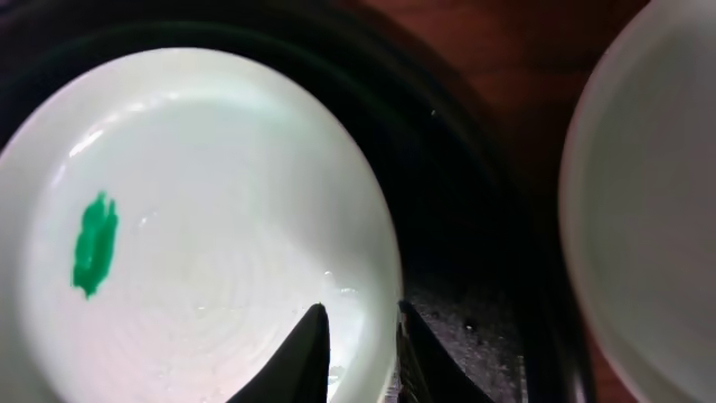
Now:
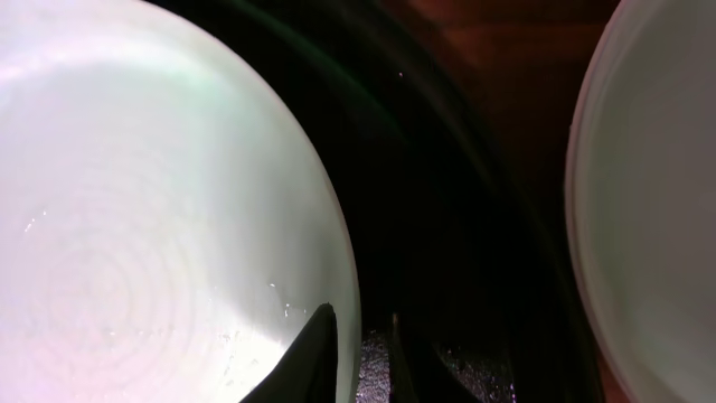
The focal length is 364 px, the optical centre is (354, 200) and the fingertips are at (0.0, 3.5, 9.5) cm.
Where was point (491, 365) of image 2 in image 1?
[503, 342]
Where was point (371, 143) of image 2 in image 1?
[409, 163]
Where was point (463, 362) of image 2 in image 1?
[481, 338]
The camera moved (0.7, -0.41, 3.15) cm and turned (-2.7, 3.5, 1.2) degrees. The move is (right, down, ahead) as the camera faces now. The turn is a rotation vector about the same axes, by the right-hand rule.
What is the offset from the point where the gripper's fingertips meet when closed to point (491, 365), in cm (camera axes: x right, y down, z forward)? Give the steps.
Match in image 1: (503, 342)
Lens distortion: small
With the camera's turn undone = (503, 342) rotated by (2.7, -3.5, -1.2) degrees = (478, 317)
Disparity in y = 317 - 365 = -48 px
Pixels from centre = 317 - 200 = 117 px
Depth = (focal length * move down - pixels from centre * move ahead) / disparity = (364 * (-0.41) - 117 * 3.15) / (-48) = (-149.24 - 368.55) / (-48) = -517.79 / (-48) = 10.8 cm
Right of the camera = (x - centre x) * depth / focal length = (491 - 354) * 10.8 / 364 = 4.1 cm
Down from the camera = (y - centre y) * depth / focal length = (365 - 200) * 10.8 / 364 = 4.9 cm
From the fingertips = (right, down, depth) - fingertips = (4.1, 4.9, 10.8) - (0.0, 3.5, 9.5) = (4.1, 1.4, 1.3) cm
Between the fingers? no
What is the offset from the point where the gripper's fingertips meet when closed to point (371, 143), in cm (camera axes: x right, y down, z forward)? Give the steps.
Match in image 1: (409, 163)
Lens distortion: small
With the camera's turn undone = (409, 163) rotated by (2.7, -3.5, -1.2) degrees = (386, 145)
Disparity in x = 386 - 371 = 15 px
Pixels from centre = 386 - 354 = 32 px
Depth = (focal length * move right - pixels from centre * move ahead) / disparity = (364 * 0.7 - 32 * 3.15) / 15 = (254.8 - 100.8) / 15 = 154 / 15 = 10.3 cm
Right of the camera = (x - centre x) * depth / focal length = (371 - 354) * 10.3 / 364 = 0.5 cm
Down from the camera = (y - centre y) * depth / focal length = (143 - 200) * 10.3 / 364 = -1.6 cm
From the fingertips = (right, down, depth) - fingertips = (0.5, -1.6, 10.3) - (0.0, 3.5, 9.5) = (0.5, -5.1, 0.8) cm
Between the fingers? no
